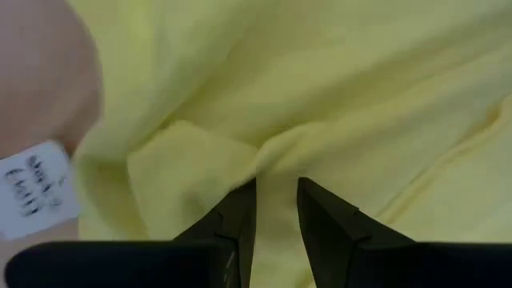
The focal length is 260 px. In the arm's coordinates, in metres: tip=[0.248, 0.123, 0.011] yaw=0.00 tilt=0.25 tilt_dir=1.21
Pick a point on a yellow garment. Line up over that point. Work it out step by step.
Yellow garment: at (275, 163)
Where the gripper would land: (274, 180)
Gap right in the image ≈ 0.000 m
Gap up in the image ≈ 0.008 m
Image right, in the arm's axes = (cos(yaw), sin(yaw)) = (cos(0.00), sin(0.00)) = (1.000, 0.000)
Image up, in the arm's axes = (-sin(yaw), cos(yaw)) = (0.000, 1.000)
Move = gap right × image right + gap up × image up = 0.000 × (1.000, 0.000) + 0.008 × (0.000, 1.000) = (0.000, 0.008) m
New position = tip + move = (0.248, 0.123) + (0.000, 0.008) = (0.248, 0.131) m
Length of the move = √(0.000² + 0.008²) = 0.008 m
Already lined up (within 0.02 m)? 0.008 < 0.02, so yes
